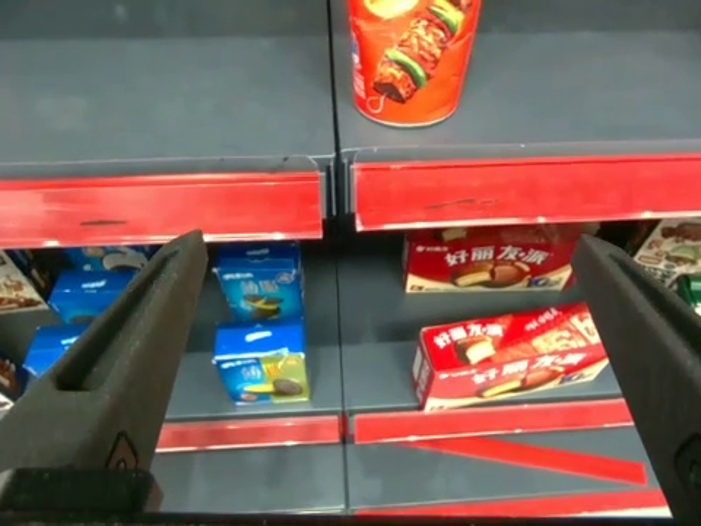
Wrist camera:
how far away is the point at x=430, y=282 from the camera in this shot 67.0cm.
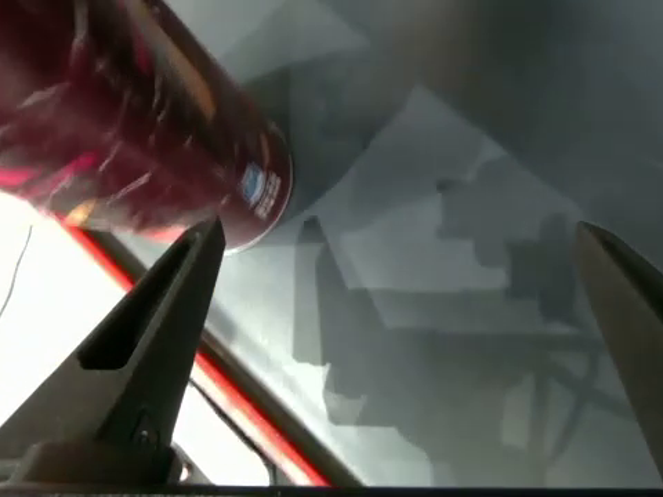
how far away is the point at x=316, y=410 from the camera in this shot 19.4cm.
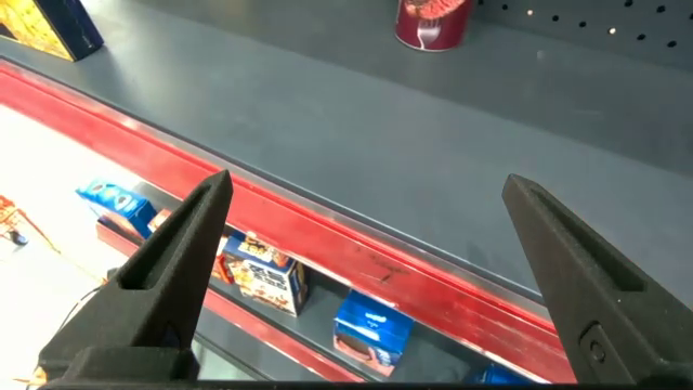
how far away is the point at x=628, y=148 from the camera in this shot 30.8cm.
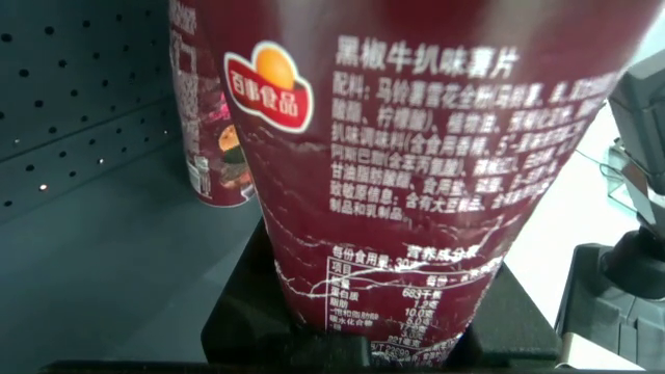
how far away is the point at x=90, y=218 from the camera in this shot 29.8cm.
